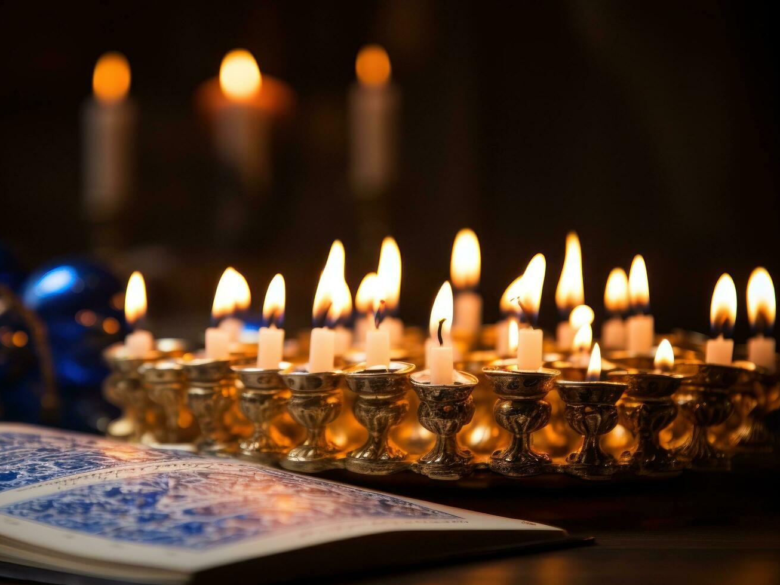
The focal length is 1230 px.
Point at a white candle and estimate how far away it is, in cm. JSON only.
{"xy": [372, 123], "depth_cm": 105.0}
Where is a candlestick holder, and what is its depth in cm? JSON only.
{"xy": [445, 423], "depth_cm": 43.9}
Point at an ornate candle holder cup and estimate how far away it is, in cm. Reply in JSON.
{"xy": [378, 416], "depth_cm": 45.0}
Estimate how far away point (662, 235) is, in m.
0.879
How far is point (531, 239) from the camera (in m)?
1.016
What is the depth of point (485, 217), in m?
1.063
